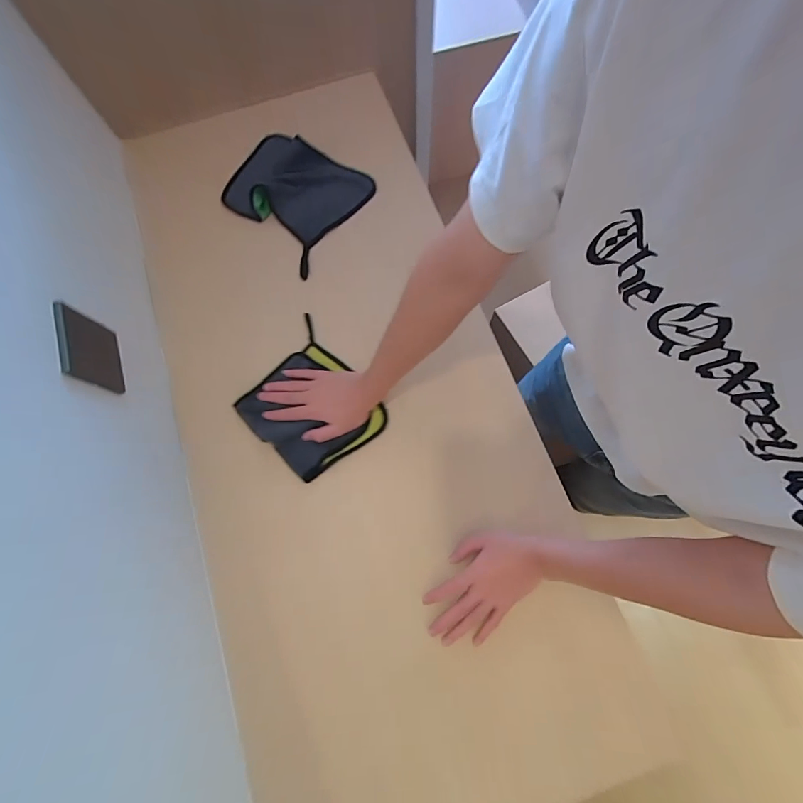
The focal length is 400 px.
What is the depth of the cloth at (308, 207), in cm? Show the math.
Edge pixels: (256, 145), (348, 220)
Physical size ≈ 20.0 cm
Apparent size = √((348 - 256)² + (220 - 145)²) = 119 px
Distance from the camera = focal length × physical size / apparent size = 400 × 20.0 / 119 = 67.2 cm
